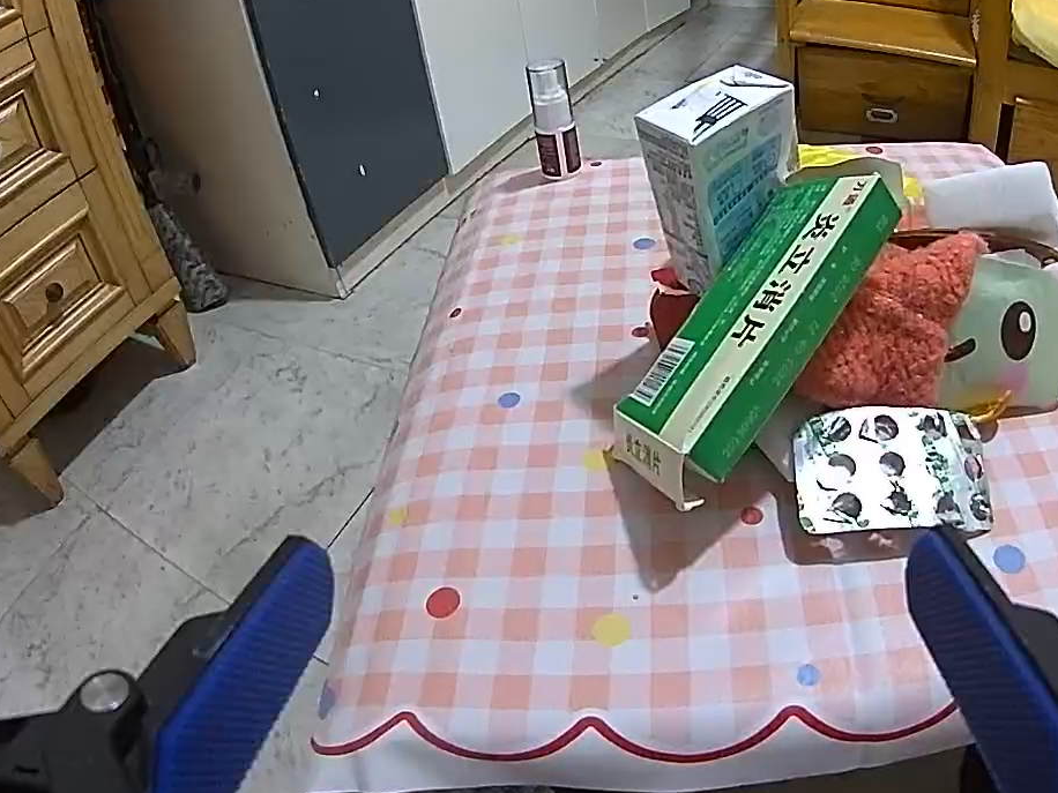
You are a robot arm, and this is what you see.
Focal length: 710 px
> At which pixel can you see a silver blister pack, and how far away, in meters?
(894,468), 0.278 m
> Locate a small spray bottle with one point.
(552,122)
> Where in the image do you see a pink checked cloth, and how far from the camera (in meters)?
(529,548), 0.296 m
